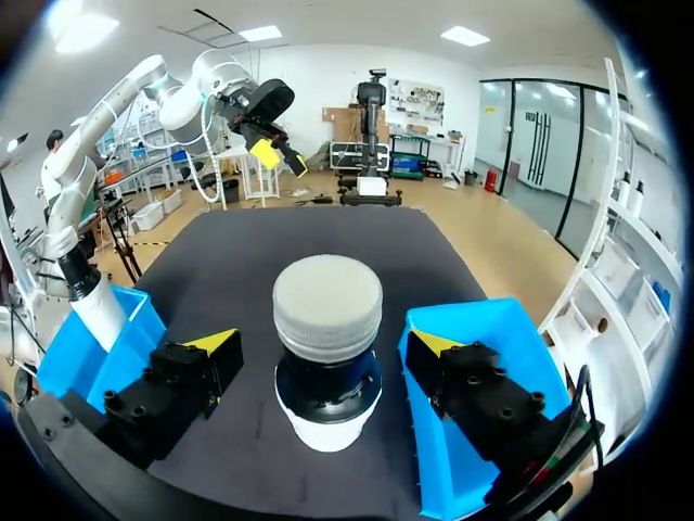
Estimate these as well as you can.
The actual distance between the point at (296, 153) and the grey cap at (328, 305) is close to 37.1 cm.
The camera sees the grey cap at (328, 305) at a depth of 7.5 cm.
Looking through the camera, the point at (446, 321) is about 23.7 cm away.
By my estimate, the point at (278, 435) is 17.4 cm from the camera.
From where the picture was taken, the point at (298, 116) is about 353.2 cm away.
distance from the point at (298, 116) to the point at (446, 321) is roughly 422.6 cm
The point at (500, 231) has a depth from the camera of 217.7 cm.
The camera sees the point at (501, 239) at a depth of 204.3 cm.
